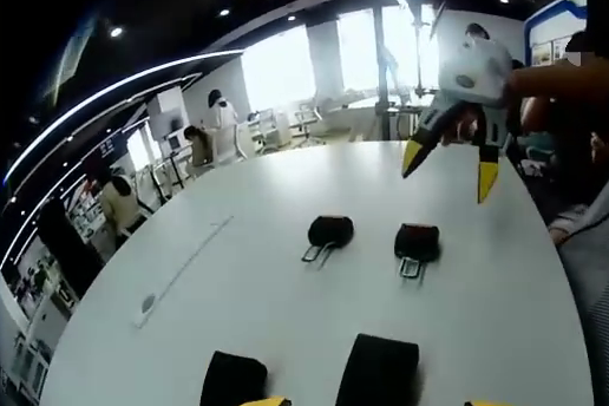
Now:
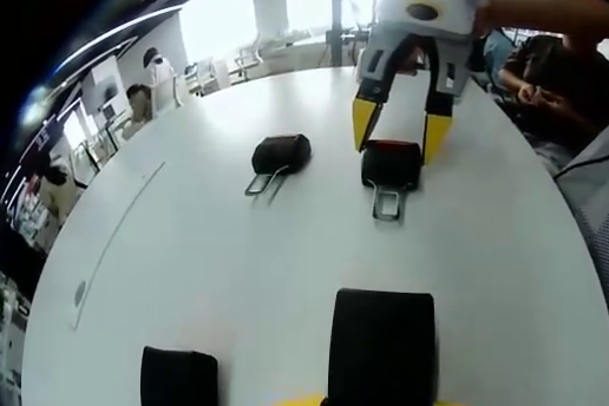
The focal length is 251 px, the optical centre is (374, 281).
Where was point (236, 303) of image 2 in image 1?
[288, 335]
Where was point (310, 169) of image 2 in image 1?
[352, 244]
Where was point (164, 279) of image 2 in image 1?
[233, 310]
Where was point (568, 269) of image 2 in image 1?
[553, 327]
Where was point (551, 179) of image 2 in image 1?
[556, 246]
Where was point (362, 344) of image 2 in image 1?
[365, 365]
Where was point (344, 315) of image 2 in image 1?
[356, 347]
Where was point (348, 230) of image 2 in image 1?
[374, 294]
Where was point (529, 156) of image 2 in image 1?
[538, 226]
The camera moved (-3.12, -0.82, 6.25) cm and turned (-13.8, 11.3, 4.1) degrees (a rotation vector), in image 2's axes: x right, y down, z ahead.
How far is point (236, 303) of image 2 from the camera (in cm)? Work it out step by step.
In image 1: (288, 335)
Lens distortion: too large to triangulate
Depth by eye ≈ 14.3 cm
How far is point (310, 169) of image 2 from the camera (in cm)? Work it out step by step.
In image 1: (352, 244)
Lens distortion: too large to triangulate
Depth by eye ≈ 20.9 cm
